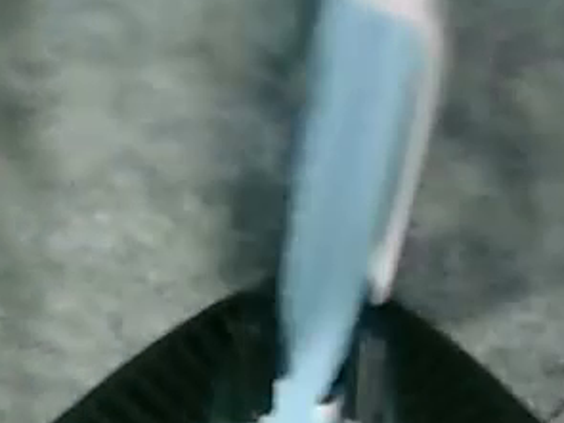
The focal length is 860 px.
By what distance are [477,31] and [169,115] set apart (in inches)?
1.49

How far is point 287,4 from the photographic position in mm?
95

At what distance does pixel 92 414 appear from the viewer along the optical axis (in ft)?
0.33

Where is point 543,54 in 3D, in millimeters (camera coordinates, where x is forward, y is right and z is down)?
(95, 29, -18)

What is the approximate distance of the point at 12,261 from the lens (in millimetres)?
121

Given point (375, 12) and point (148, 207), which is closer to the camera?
point (375, 12)

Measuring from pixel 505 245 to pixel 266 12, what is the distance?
44 millimetres

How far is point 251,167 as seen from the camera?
108 millimetres

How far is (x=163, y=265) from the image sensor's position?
0.12 metres

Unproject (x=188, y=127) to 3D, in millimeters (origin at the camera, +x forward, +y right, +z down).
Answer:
(106, -11, -10)

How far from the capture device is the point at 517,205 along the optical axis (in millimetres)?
107

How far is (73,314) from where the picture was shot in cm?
12.6

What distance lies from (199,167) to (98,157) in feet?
0.04

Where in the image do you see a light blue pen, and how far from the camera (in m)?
[356,104], 0.099 m

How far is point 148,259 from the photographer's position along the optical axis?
4.67 inches

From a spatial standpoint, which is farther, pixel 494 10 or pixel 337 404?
pixel 337 404

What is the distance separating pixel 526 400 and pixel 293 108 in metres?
0.06
